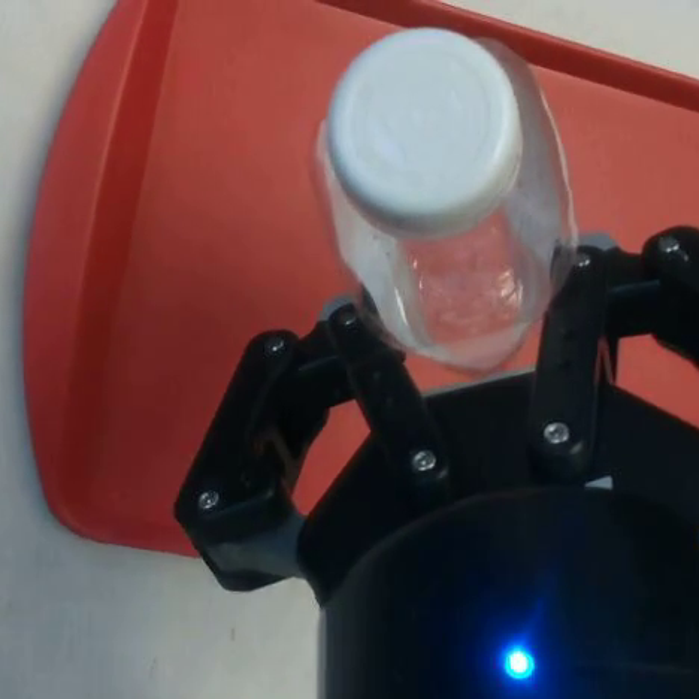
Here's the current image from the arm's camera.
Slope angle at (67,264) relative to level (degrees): 2
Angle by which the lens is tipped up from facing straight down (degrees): 12
